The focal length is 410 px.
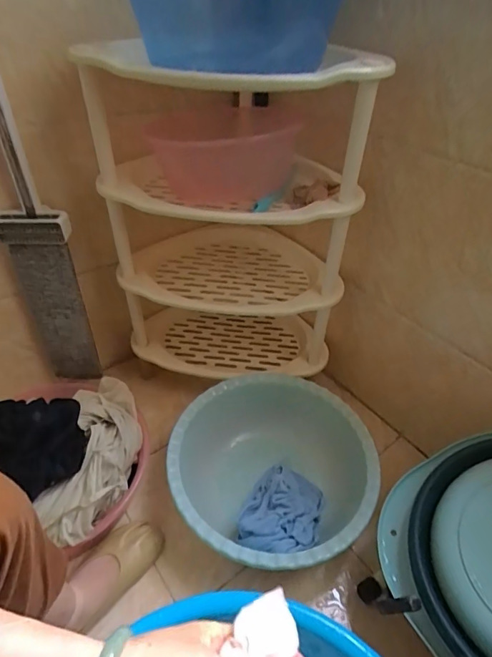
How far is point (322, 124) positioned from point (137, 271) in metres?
0.468

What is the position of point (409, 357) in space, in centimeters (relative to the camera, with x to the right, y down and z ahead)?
(33.9, 6.0, 84.8)

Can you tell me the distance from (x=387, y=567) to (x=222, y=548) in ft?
0.810

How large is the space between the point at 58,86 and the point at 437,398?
33.62 inches

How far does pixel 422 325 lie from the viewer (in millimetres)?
789

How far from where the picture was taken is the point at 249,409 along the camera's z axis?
2.762 feet

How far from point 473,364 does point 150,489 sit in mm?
645

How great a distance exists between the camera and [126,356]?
103.1 centimetres

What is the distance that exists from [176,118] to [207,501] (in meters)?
0.703

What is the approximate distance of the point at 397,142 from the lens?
2.270 ft

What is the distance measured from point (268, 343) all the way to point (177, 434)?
14.25 inches

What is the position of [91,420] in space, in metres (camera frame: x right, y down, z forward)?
(-0.257, 0.153, 0.683)

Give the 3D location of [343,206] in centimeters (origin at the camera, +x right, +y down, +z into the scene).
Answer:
(16.1, -20.1, 67.6)

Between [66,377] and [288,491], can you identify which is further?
[66,377]

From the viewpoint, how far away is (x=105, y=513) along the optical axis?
26.34 inches

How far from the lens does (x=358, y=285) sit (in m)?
0.883

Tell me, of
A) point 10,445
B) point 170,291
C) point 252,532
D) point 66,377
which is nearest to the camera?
point 10,445

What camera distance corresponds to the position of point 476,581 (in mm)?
524

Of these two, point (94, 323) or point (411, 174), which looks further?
point (94, 323)

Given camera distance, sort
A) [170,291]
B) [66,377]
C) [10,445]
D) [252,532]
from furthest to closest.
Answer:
1. [66,377]
2. [170,291]
3. [252,532]
4. [10,445]

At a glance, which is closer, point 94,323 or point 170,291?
point 170,291

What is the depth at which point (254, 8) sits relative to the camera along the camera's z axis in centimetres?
65.1

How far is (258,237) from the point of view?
98.4 cm
